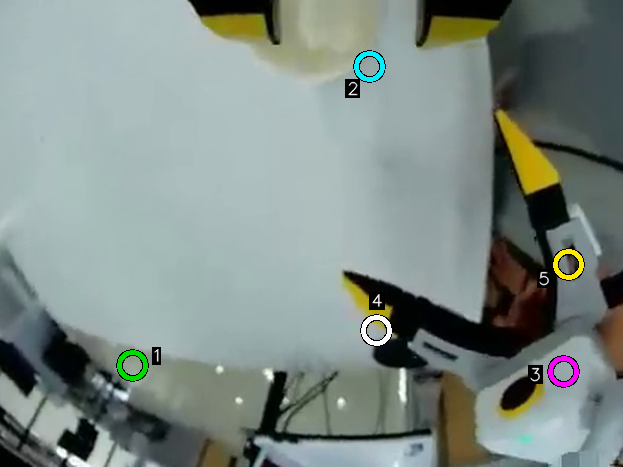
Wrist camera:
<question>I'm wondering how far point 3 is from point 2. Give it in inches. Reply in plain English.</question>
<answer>The distance from point 2 to point 3 is 10.0 inches.</answer>
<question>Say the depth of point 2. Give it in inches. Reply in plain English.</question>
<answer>The estimated depth of point 2 from the camera is 9.2 inches.</answer>
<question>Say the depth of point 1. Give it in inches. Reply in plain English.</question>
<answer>From the viewpoint of this photo, point 1 is 120.6 inches away.</answer>
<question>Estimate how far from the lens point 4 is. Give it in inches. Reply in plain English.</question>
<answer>The distance from the camera to point 4 is 16.9 inches.</answer>
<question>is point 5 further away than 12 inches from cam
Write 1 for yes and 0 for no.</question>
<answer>0</answer>
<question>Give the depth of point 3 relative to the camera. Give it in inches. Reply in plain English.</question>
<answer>The range from the camera to point 3 is 4.1 inches.</answer>
